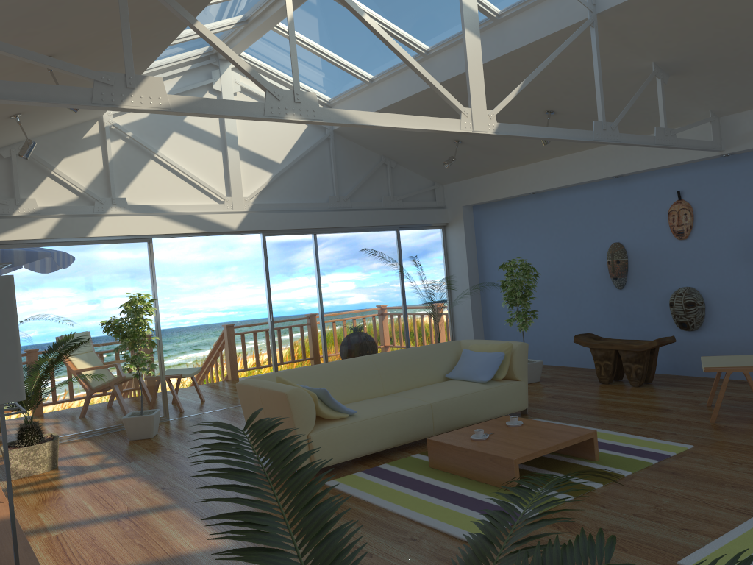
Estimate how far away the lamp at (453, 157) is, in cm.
789.3
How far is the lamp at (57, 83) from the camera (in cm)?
409.0
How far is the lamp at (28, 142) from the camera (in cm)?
520.8
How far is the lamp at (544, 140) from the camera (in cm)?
676.7
